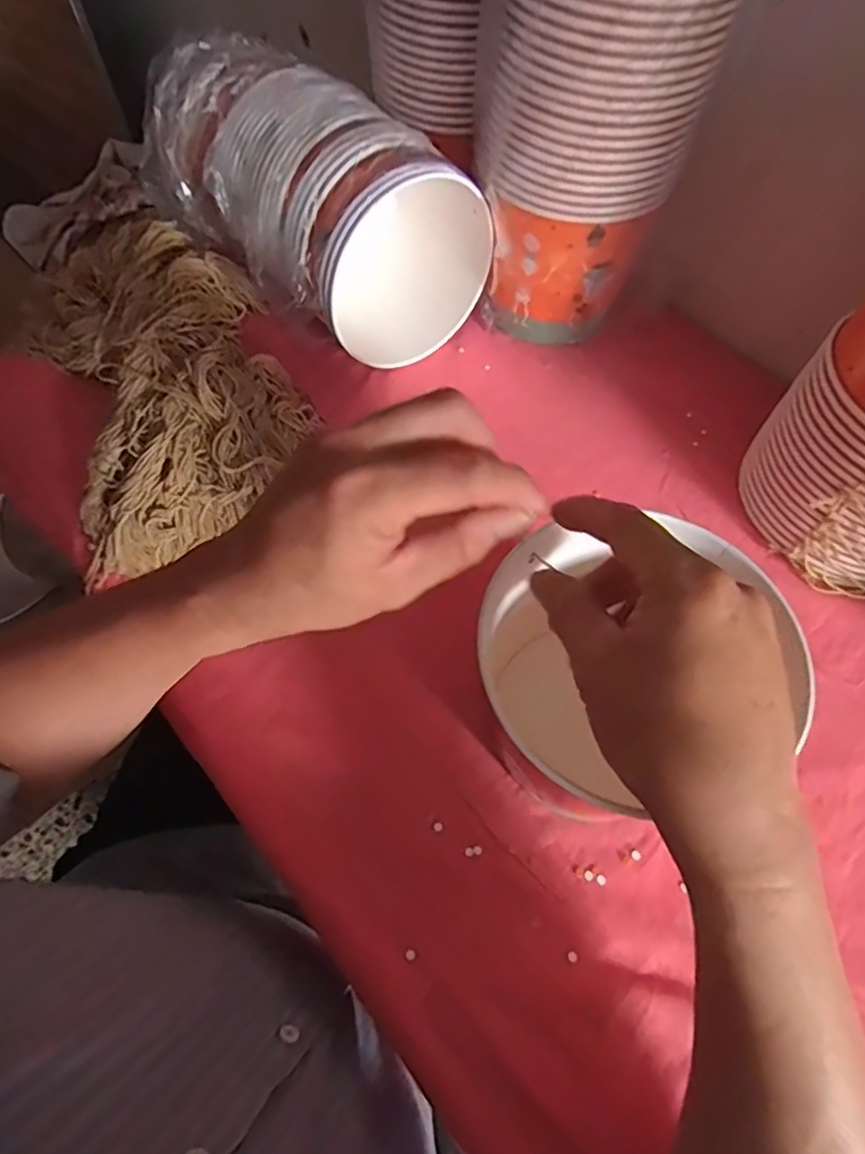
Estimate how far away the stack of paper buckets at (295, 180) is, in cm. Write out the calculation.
Edge pixels: (149, 73), (475, 306)
True size ≈ 37.2 cm
Size in pixels = √((475 - 149)² + (306 - 73)²) = 401 px
Focal length ≈ 620 px
Distance from the camera = focal length · true size / size in pixels = 620 · 37.2 / 401 = 57.5 cm
